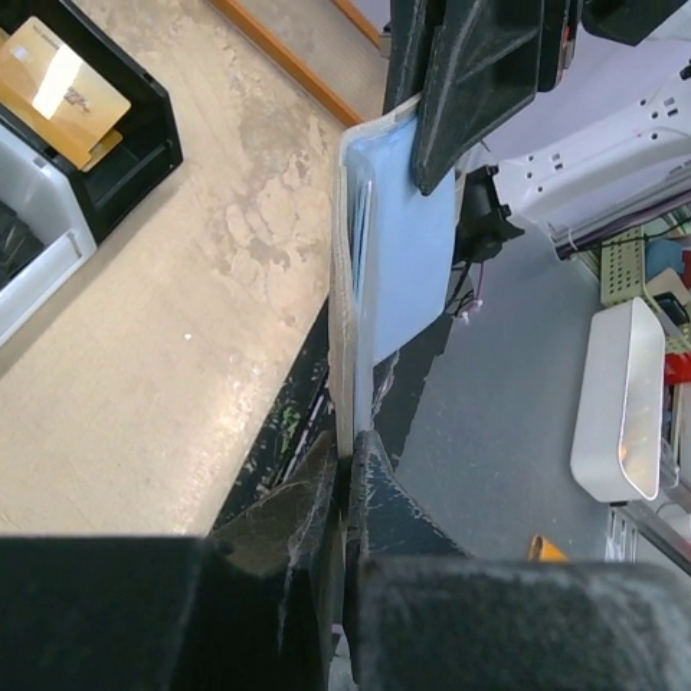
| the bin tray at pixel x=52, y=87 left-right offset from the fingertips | left: 24.0 cm |
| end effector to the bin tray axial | 35.0 cm |
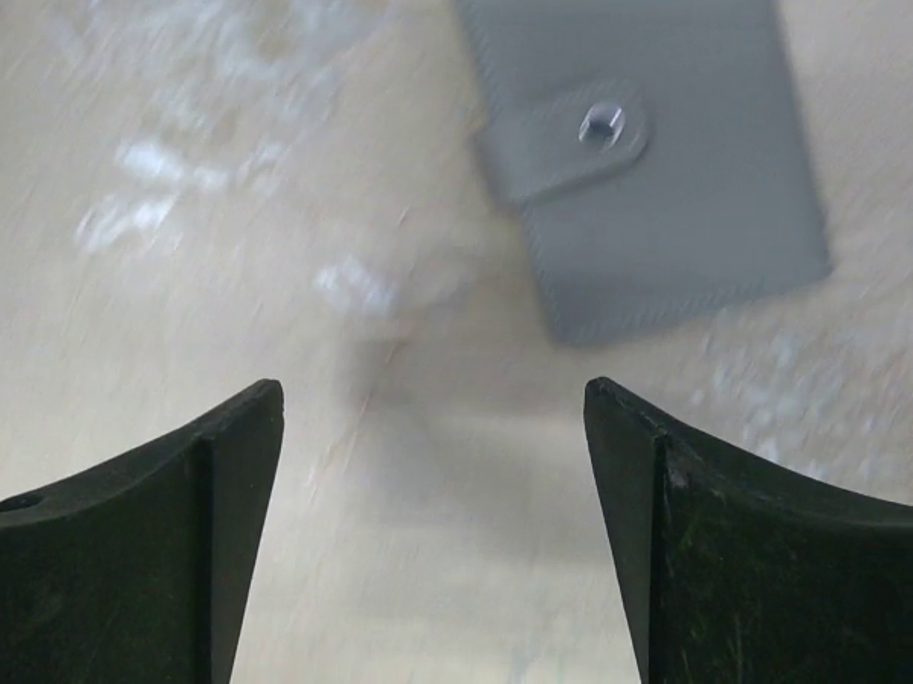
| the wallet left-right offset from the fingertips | right: 6.6 cm |
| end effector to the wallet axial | 5.3 cm |
